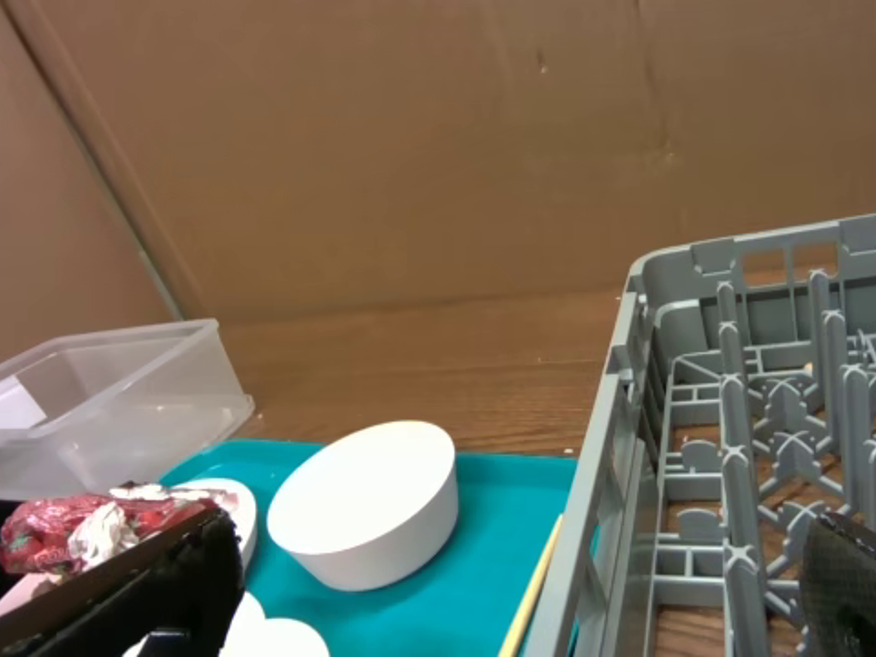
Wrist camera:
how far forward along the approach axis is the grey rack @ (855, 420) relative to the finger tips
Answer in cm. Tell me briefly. 15.5 cm in the pointing direction.
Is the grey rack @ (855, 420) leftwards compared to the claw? no
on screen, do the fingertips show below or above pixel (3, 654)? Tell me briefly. In the shot, the fingertips are above pixel (3, 654).
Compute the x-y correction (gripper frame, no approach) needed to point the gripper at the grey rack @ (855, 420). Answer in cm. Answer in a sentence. Move 15.2 cm to the right and 7.9 cm down.
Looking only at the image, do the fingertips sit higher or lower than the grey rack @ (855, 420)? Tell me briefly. In the image, the fingertips appear lower than the grey rack @ (855, 420).
